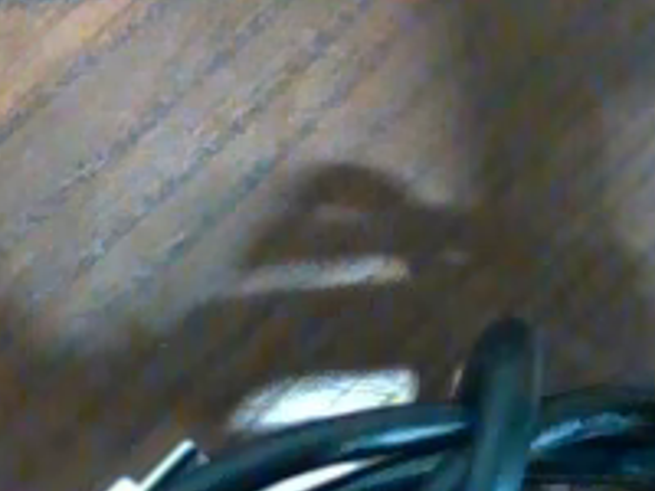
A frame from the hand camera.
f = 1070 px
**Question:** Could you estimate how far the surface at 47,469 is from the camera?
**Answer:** 10.7cm.

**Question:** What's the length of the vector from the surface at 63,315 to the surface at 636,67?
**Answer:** 7.0cm.

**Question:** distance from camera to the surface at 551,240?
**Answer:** 12.3cm.

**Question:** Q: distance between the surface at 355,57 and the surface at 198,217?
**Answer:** 2.4cm.

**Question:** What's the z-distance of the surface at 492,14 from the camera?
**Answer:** 12.0cm.

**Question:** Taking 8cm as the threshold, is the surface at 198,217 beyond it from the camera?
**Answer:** Yep.

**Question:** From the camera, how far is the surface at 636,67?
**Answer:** 12.6cm.

